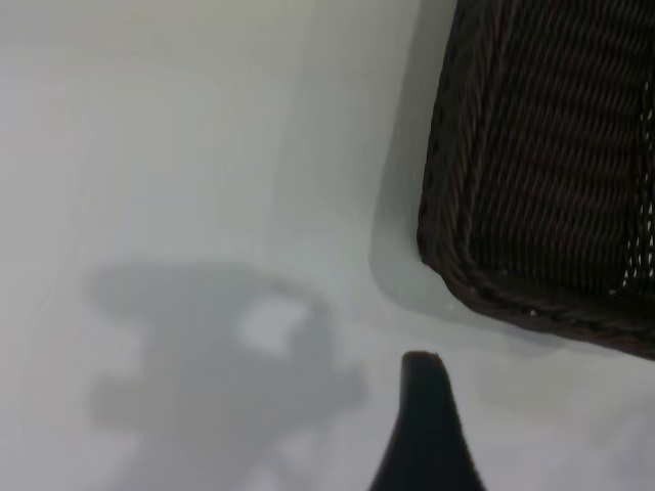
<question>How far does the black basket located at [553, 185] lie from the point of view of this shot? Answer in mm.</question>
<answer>404 mm.</answer>
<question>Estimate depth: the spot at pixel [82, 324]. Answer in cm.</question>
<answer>36.5 cm.</answer>
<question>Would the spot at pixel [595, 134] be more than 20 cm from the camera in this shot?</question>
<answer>Yes.</answer>
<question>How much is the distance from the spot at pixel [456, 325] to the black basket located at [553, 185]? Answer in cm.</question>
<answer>10.9 cm.</answer>
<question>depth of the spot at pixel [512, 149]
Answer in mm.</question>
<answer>401 mm.</answer>
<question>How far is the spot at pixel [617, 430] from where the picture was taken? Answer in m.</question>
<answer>0.421 m.</answer>
